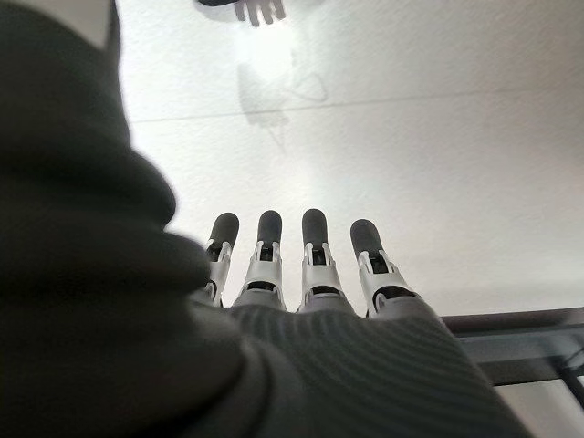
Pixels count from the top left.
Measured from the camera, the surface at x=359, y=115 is 0.34m away.
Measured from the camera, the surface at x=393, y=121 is 0.35m away.
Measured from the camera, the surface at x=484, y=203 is 0.42m away.
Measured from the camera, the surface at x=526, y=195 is 0.42m away.
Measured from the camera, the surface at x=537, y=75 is 0.34m away.
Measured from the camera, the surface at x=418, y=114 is 0.35m away.
